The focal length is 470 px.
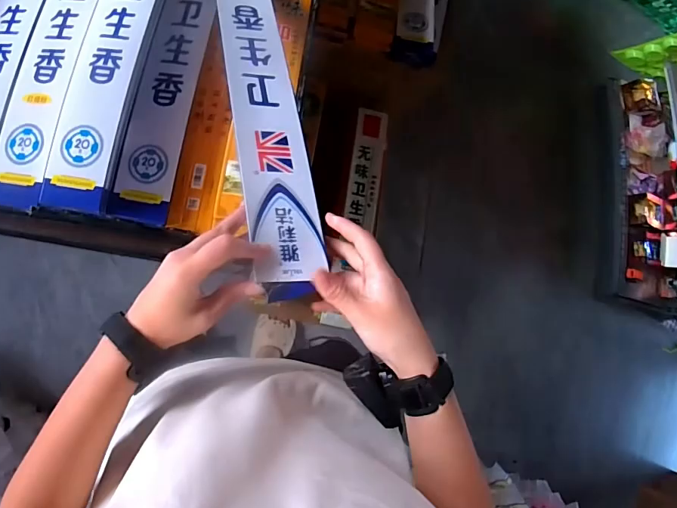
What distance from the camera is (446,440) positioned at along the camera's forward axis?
14.60 inches

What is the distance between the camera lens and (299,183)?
0.430 m

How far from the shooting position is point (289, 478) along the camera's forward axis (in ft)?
0.861

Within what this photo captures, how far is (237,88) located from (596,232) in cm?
169.2

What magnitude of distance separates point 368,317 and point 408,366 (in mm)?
51

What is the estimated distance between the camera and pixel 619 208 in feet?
5.263

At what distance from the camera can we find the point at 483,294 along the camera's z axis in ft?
5.324

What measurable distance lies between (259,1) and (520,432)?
5.577 feet

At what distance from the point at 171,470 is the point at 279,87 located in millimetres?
381

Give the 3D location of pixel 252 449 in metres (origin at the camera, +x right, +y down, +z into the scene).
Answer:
(-0.054, 0.130, 0.288)

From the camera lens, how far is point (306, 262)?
40.2 cm

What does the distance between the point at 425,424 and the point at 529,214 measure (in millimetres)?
1533

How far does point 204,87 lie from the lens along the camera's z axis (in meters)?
0.561

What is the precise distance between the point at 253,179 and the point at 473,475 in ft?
1.087

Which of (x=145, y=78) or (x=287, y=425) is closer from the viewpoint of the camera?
(x=287, y=425)

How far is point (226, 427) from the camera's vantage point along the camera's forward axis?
11.80 inches

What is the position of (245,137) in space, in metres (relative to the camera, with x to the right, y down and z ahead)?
(-0.084, -0.111, 0.423)

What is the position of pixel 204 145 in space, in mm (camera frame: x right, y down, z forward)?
(-164, -139, 556)

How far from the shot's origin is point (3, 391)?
3.594ft
